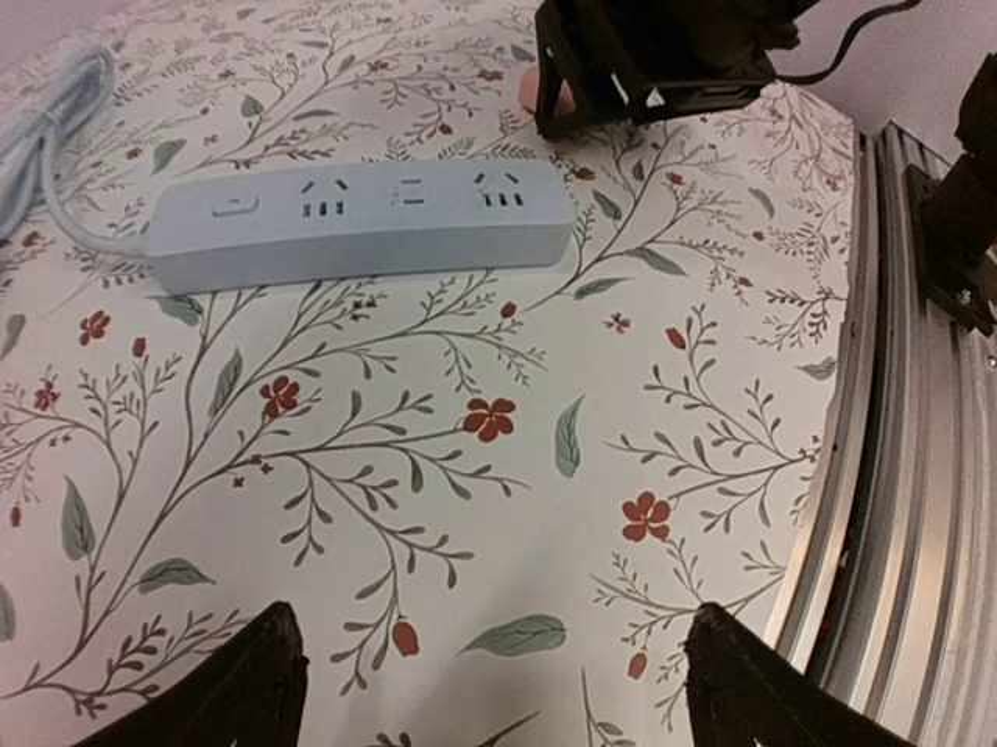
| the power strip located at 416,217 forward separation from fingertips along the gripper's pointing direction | 0.135 m. |
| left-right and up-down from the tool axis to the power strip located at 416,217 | Left: 0.030 m; up: 0.056 m. |
